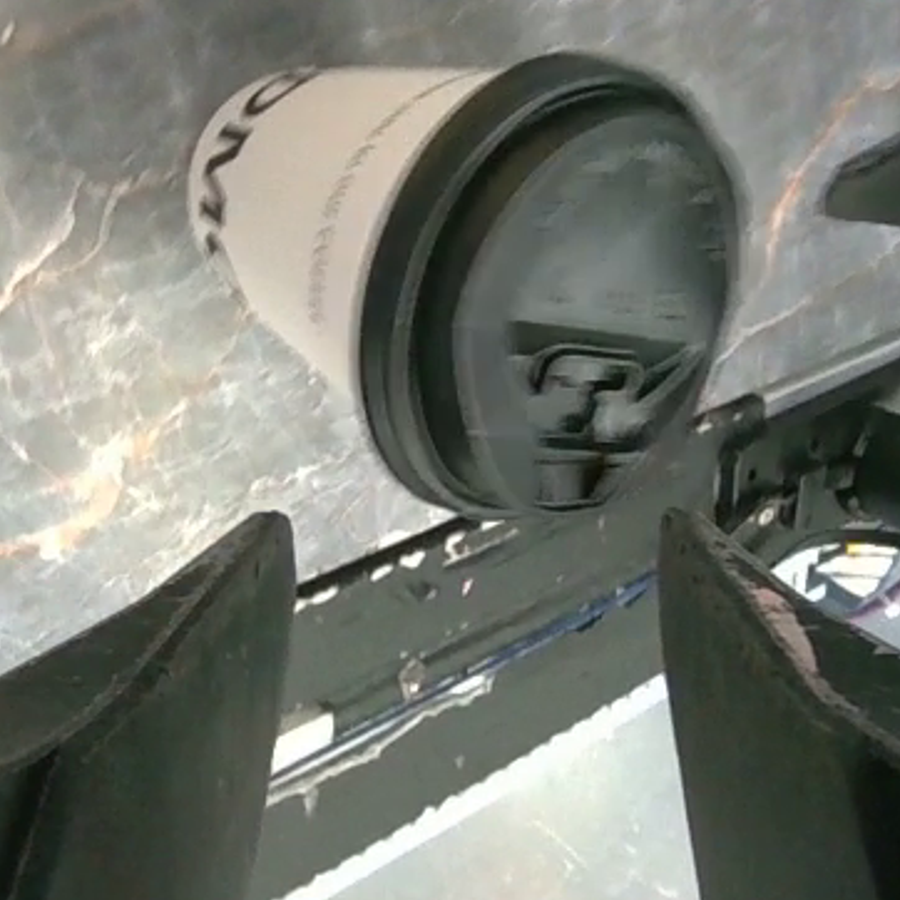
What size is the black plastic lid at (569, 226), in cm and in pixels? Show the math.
Real size ≈ 8.4 cm
Edge pixels: (475, 513), (623, 67)
Apparent size = √((623 − 475)² + (513 − 67)²) = 470 px
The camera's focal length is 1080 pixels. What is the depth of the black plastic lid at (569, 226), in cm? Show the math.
Distance = focal length × real size ÷ apparent size = 1080 × 8.4 ÷ 470 = 19.3 cm
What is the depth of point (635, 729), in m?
0.47
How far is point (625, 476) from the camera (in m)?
0.21
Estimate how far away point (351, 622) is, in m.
0.35
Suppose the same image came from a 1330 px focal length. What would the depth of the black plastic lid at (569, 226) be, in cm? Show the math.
Distance = focal length × real size ÷ apparent size = 1330 × 8.4 ÷ 470 = 23.8 cm
